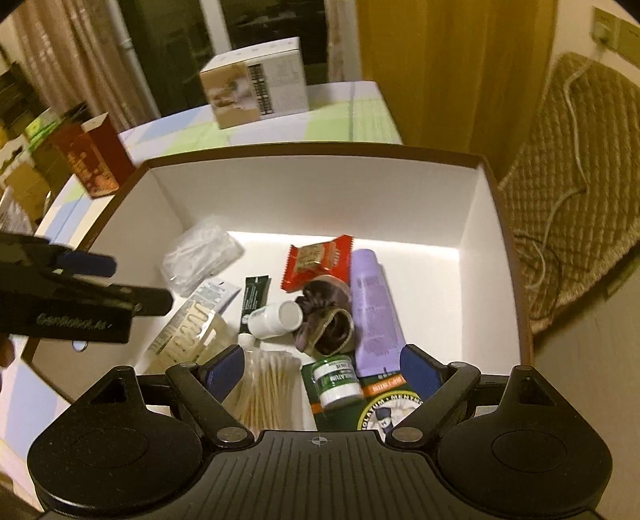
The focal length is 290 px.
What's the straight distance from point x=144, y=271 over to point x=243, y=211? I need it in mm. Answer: 135 millimetres
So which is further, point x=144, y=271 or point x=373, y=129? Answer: Point x=373, y=129
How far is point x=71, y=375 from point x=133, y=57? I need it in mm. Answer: 1956 millimetres
